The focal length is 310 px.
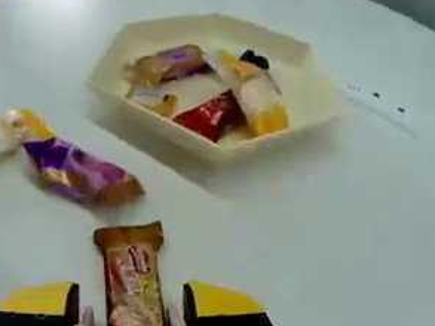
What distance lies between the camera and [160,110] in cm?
22.6

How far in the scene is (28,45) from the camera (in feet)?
1.01

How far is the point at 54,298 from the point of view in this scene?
0.08m

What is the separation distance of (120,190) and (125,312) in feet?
0.23

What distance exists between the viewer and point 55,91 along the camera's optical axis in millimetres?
246

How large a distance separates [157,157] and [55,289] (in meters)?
0.13

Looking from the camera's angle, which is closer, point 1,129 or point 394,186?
point 1,129

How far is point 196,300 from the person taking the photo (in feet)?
0.32

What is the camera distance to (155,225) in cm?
16.3

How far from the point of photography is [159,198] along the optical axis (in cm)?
18.6

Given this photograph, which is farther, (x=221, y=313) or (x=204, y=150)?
(x=204, y=150)

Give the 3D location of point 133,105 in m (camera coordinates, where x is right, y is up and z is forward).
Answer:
(-0.054, 0.037, 0.196)

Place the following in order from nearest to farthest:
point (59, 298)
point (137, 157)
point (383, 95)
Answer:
point (59, 298) < point (137, 157) < point (383, 95)

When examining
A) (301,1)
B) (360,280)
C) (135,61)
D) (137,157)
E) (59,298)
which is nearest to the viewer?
(59,298)

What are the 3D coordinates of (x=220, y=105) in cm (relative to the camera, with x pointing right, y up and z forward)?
(0.3, 4.1, 22.6)

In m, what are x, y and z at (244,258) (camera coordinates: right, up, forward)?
(0.016, -0.052, 0.167)

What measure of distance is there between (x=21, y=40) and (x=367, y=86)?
1.392ft

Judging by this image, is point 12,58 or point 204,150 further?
point 12,58

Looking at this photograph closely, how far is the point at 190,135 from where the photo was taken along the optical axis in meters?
0.18

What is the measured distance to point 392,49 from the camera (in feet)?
1.47

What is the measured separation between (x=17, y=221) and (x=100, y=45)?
0.773 ft

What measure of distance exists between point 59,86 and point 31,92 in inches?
1.07

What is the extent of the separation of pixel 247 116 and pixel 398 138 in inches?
6.69
